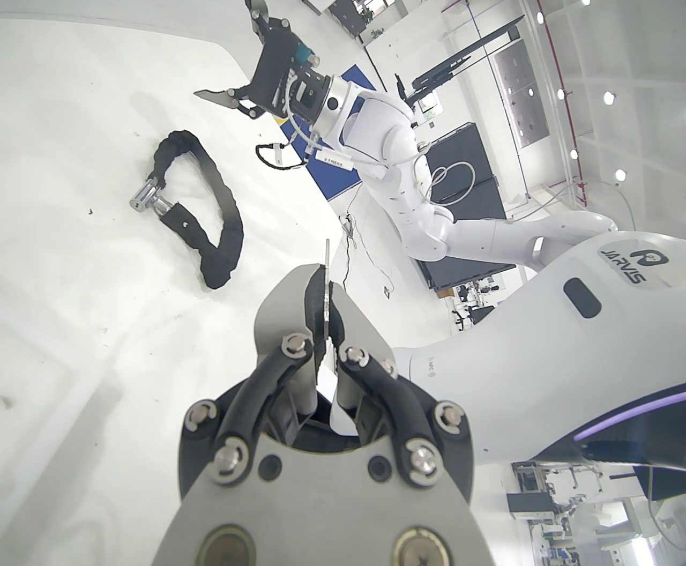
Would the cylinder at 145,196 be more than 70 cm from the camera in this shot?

No

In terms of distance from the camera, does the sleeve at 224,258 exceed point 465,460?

Yes

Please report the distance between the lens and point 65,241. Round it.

24 cm from the camera.

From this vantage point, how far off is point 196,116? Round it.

46 cm, roughly.

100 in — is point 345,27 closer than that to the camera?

No

